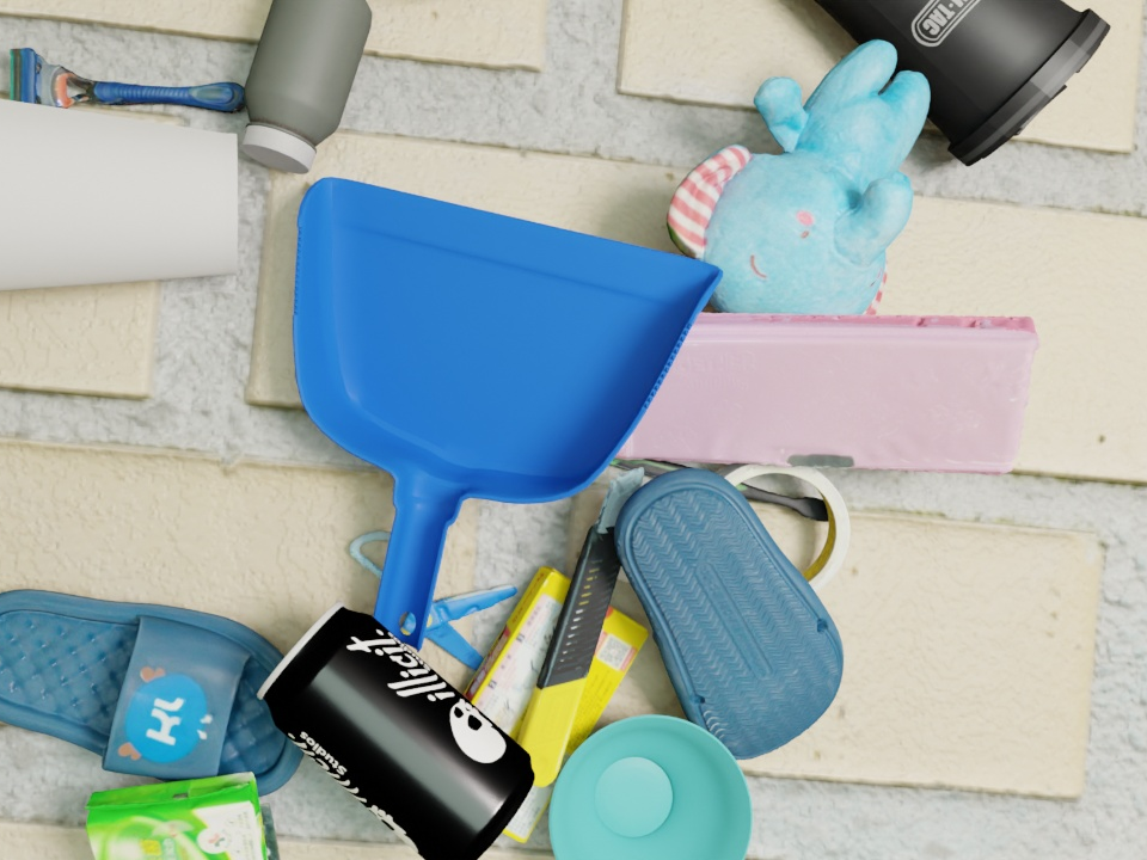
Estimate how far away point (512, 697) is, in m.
0.657
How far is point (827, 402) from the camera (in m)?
0.617
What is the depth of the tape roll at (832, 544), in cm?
67.9
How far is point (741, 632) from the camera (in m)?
0.623
